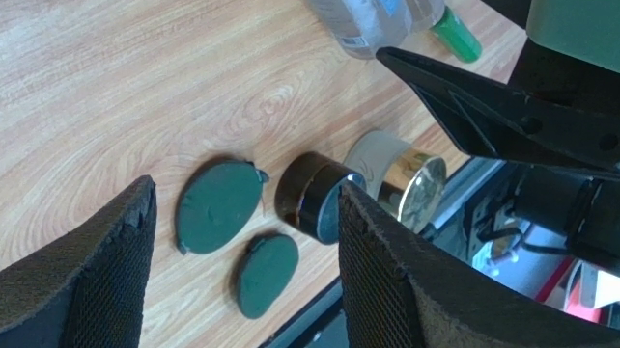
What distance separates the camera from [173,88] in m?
0.269

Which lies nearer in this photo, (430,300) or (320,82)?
(430,300)

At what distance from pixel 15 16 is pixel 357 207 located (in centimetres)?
14.5

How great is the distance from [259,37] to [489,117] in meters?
0.122

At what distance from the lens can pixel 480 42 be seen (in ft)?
1.626

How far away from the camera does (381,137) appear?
41.1 centimetres

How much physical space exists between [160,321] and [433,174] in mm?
187

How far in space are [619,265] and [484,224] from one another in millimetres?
116

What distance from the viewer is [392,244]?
10.7 cm

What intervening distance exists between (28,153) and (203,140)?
90 millimetres

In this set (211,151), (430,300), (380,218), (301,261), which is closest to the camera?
(430,300)

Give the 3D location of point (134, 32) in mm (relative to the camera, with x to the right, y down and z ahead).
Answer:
(-70, -57, 241)

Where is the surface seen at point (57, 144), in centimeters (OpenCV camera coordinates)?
(-9.8, -1.1, 23.4)

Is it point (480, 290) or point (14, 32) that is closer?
point (480, 290)

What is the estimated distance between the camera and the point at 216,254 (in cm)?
34.0

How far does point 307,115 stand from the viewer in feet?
1.167

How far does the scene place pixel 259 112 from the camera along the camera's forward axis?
1.051 ft

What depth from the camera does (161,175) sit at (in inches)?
11.19

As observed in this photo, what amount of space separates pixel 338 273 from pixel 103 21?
0.279 metres

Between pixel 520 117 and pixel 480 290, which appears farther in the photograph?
pixel 520 117

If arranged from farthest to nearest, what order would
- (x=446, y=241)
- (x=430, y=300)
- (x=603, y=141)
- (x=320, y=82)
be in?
(x=446, y=241), (x=320, y=82), (x=603, y=141), (x=430, y=300)

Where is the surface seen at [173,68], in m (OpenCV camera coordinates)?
(-0.059, -0.046, 0.264)

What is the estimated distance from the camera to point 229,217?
0.324m
